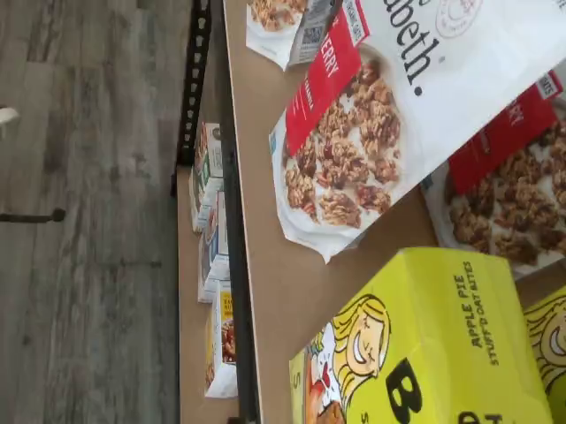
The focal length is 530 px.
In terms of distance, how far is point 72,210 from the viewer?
115.3 centimetres

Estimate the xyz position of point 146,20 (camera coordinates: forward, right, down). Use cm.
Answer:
(152.8, -41.0, -57.2)

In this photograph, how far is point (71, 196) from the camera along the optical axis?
1.171 meters

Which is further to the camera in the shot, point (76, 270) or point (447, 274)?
point (76, 270)

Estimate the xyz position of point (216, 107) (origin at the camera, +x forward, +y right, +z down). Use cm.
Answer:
(140.1, -19.5, -30.0)

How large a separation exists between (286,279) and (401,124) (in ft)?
0.449

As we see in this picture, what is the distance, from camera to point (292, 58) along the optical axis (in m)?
0.461

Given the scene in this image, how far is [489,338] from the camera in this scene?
19.2 cm

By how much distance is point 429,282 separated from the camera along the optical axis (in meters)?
0.200

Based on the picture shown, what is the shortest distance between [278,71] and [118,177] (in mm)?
852

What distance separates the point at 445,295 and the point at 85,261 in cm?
102.0

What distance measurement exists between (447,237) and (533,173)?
0.272ft

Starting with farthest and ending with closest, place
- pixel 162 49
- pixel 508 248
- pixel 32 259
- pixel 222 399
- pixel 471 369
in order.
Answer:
pixel 162 49 → pixel 32 259 → pixel 222 399 → pixel 508 248 → pixel 471 369

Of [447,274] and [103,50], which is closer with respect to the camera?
[447,274]

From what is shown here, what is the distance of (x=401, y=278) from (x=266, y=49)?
31.7 centimetres

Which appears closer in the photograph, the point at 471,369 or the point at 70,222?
the point at 471,369

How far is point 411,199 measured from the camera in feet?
1.397

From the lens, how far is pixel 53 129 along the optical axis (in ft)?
4.119

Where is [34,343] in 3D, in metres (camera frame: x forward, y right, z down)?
(0.990, -0.473, 0.224)

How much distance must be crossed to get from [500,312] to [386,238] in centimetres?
20.0

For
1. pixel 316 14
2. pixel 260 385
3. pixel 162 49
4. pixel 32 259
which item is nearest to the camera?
pixel 260 385

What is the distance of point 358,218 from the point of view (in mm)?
330

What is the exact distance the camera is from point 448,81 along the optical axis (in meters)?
0.247
